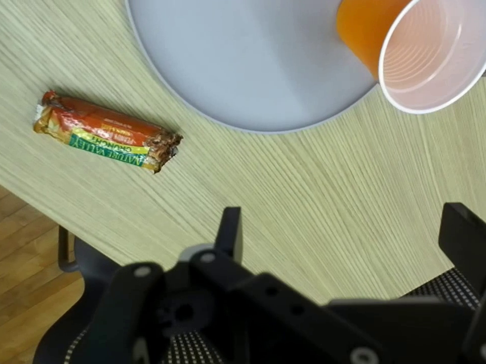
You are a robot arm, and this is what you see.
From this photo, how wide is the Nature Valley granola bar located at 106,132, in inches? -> 1.7 inches
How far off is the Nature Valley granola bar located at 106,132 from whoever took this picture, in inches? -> 13.1 inches
